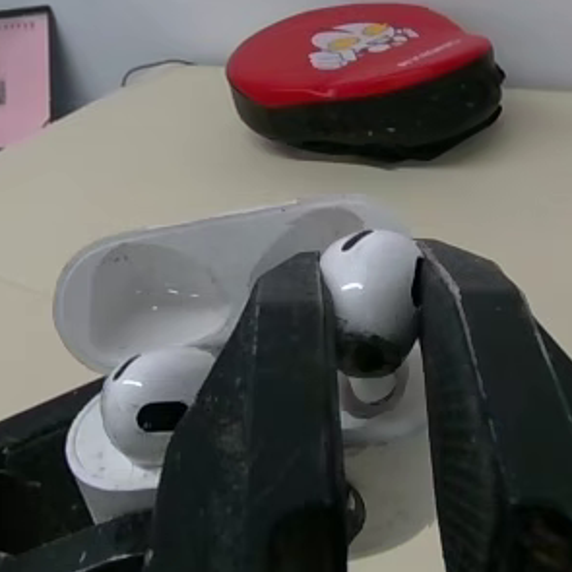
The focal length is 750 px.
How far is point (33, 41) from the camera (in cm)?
110.7
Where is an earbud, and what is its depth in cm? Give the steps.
Pixel: (152, 388)
Endpoints: (118, 449), (171, 350)
Span in the image = sqrt((171 - 118)^2 + (449 - 350)^2) = 112 px
True span ≈ 1.5 cm
Depth = focal length * true span / span in the image = 750 * 1.5 / 112 = 10.0 cm
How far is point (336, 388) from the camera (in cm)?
6.8
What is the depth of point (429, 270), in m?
0.089
